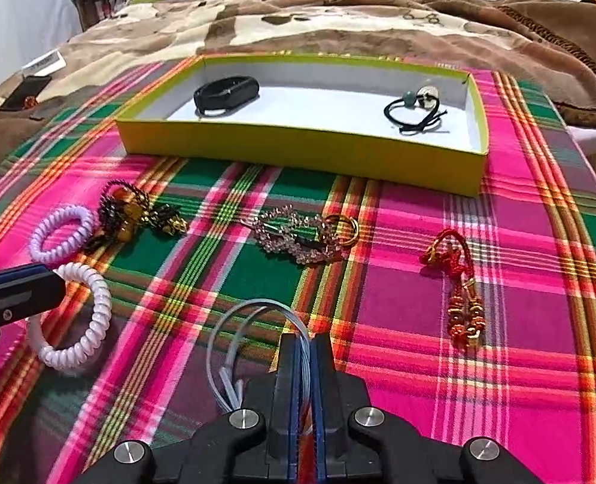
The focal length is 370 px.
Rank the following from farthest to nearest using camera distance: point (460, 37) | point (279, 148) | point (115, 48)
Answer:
point (115, 48)
point (460, 37)
point (279, 148)

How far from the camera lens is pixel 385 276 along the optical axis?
179 millimetres

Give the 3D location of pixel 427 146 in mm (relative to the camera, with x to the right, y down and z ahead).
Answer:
(76, -57, 202)

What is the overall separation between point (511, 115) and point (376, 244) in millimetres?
231

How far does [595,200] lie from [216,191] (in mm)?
276

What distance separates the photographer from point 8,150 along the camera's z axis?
50.8 cm

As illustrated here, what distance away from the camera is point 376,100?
1.042ft

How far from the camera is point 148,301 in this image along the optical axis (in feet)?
0.583

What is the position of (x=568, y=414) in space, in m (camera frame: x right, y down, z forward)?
(0.118, 0.074, 0.115)

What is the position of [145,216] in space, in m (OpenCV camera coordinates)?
(-0.096, -0.016, 0.218)

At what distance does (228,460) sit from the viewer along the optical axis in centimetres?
6.4

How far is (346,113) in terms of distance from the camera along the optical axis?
29.9 centimetres

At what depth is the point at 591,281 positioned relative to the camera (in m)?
0.160

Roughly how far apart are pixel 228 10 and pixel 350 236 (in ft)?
3.324

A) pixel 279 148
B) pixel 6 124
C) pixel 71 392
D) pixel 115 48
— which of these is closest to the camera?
pixel 71 392

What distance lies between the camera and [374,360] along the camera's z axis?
0.484ft

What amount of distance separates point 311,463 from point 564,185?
25.3 centimetres

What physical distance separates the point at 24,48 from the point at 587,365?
2.438 metres

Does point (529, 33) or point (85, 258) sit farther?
point (529, 33)

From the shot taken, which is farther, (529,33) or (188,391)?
(529,33)

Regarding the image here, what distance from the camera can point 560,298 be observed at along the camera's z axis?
0.157m

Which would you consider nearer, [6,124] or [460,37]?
[6,124]

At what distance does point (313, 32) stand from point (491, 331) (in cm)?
72.7
